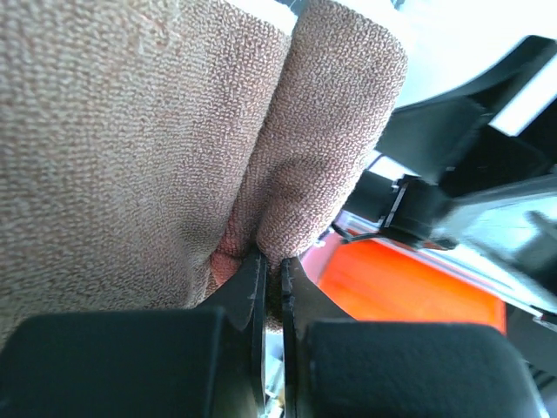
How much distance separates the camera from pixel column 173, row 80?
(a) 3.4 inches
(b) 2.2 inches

(a)

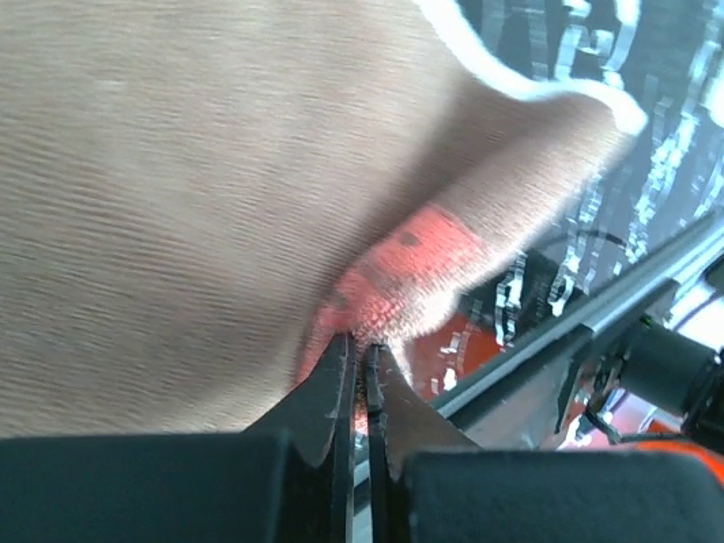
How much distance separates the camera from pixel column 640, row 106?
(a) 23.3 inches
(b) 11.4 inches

(b)

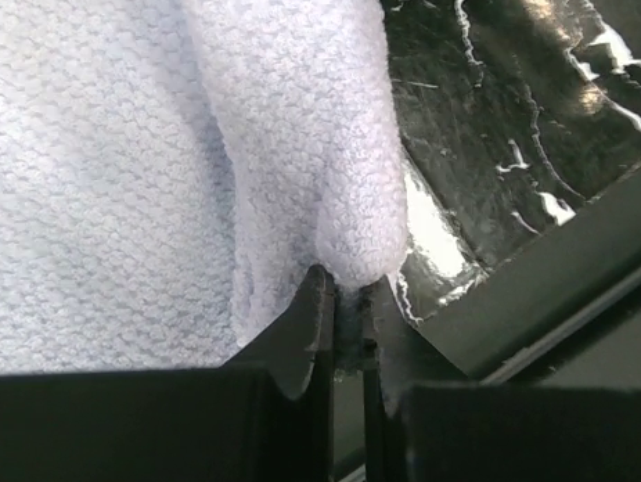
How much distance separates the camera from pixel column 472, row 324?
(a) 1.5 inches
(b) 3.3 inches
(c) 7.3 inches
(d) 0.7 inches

(c)

